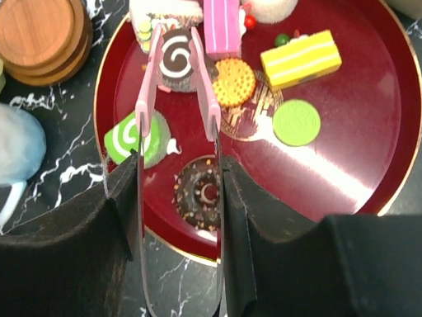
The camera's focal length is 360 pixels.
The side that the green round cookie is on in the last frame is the right.
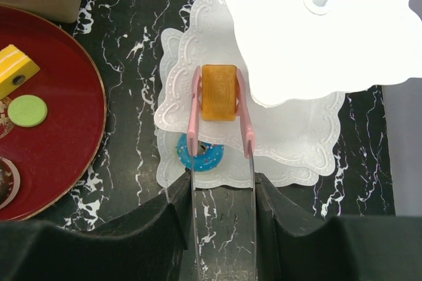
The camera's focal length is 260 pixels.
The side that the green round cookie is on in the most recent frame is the left.
